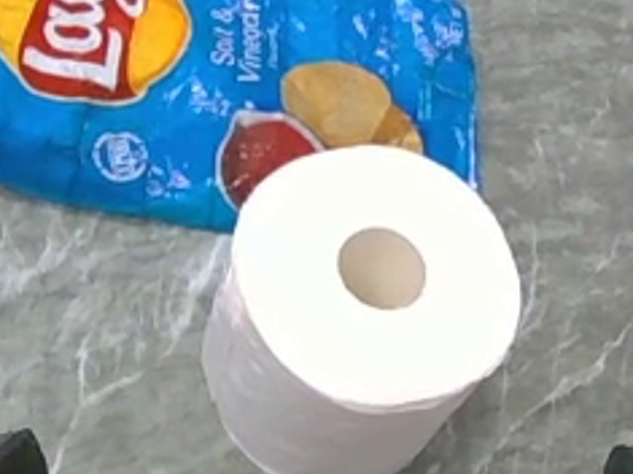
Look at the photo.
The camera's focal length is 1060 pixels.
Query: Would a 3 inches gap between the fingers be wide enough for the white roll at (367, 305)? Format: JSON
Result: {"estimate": false}
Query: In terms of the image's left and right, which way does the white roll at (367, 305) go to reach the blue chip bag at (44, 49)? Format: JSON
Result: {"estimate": "left"}
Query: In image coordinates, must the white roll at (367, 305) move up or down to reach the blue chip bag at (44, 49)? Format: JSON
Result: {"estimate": "up"}
